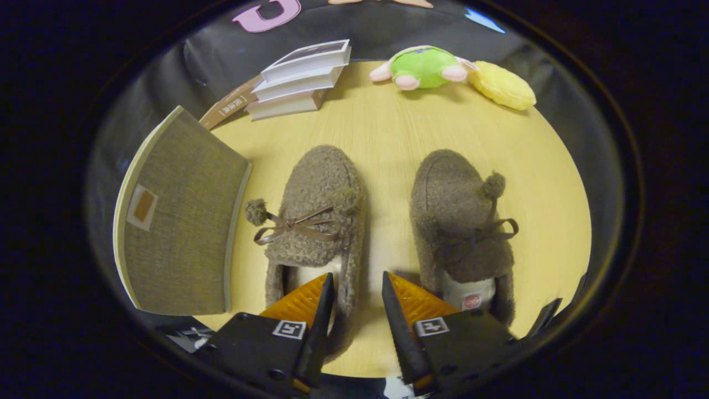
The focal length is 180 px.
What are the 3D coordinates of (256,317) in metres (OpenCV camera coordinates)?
(-0.054, 0.067, 0.066)

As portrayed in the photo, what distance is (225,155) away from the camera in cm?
19.8

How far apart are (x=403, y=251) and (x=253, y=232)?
0.607 ft

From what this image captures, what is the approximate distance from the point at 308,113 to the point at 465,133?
0.920ft

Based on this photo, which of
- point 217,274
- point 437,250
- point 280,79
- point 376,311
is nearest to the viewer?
point 437,250

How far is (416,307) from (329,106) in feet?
1.207

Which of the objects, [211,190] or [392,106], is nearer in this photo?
[211,190]

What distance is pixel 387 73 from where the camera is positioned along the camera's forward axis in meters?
0.279

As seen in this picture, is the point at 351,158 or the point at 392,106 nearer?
the point at 351,158

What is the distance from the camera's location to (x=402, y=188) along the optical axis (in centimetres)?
20.6

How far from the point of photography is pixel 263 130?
0.295 meters

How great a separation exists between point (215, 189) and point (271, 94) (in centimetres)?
24.0

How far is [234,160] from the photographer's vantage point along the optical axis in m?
0.219

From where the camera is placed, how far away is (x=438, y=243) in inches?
4.90

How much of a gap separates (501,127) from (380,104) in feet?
0.768

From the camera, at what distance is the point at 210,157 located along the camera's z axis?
169 millimetres

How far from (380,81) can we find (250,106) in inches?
11.76

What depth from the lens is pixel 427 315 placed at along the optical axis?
0.265ft

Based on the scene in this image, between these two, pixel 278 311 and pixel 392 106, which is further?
pixel 392 106

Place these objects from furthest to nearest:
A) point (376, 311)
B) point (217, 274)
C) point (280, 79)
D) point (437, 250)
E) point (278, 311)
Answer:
point (280, 79) → point (217, 274) → point (376, 311) → point (437, 250) → point (278, 311)

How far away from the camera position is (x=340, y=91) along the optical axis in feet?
1.047

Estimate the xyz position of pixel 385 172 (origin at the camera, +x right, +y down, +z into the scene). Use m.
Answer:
(0.032, -0.049, 0.217)

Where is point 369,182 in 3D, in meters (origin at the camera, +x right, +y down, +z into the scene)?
(0.012, -0.033, 0.214)
